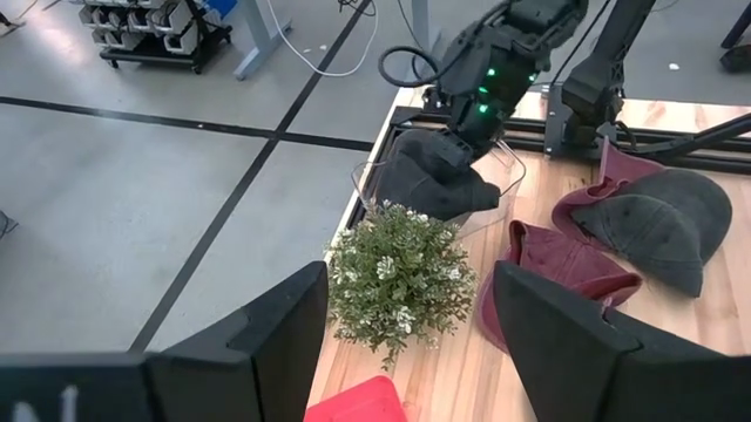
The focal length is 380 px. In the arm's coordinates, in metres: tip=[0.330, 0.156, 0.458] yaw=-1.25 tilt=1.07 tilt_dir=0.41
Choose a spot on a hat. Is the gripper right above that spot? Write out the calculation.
Hat: at (437, 182)
Going straight down, the gripper lands: below the picture
Gap right in the picture: about 0.025 m
Gap up in the picture: about 0.327 m
Picture right, in the arm's axes = (cos(yaw), sin(yaw)) = (cos(-1.25), sin(-1.25)) = (0.315, -0.949)
Picture up, in the arm's axes = (-sin(yaw), cos(yaw)) = (0.949, 0.315)
Move = gap right * picture right + gap up * picture up = 0.025 * (0.315, -0.949) + 0.327 * (0.949, 0.315) = (0.318, 0.079) m
Goal = tip + move = (0.330, 0.156) + (0.318, 0.079) = (0.648, 0.235) m
Length of the move = sqrt(0.318^2 + 0.079^2) = 0.328 m
Lined up (within 0.02 m)? 0.328 >= 0.02, so no
